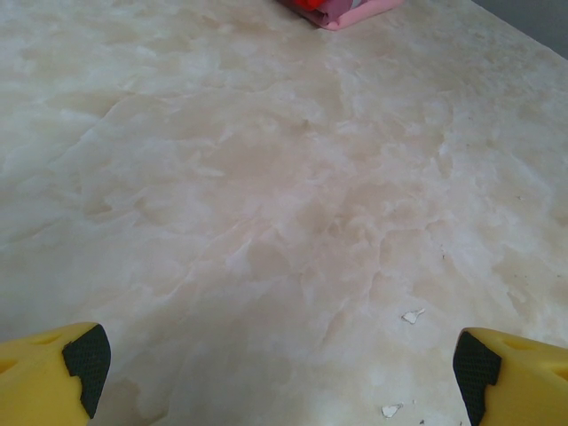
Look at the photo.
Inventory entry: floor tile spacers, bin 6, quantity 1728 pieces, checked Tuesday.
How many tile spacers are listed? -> The entry lists 1728 pieces.
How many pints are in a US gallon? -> 8 pints
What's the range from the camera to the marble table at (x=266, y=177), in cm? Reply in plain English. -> It's roughly 23.1 centimeters from the lens.
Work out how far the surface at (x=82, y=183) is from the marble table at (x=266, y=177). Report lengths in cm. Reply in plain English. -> 11.0 centimeters or so.
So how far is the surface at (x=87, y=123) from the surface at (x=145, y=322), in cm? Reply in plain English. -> Looks like 13.9 centimeters.
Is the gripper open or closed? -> It's open
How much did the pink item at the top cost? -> The photo can't show what it cost.
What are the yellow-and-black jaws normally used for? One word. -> Gripping
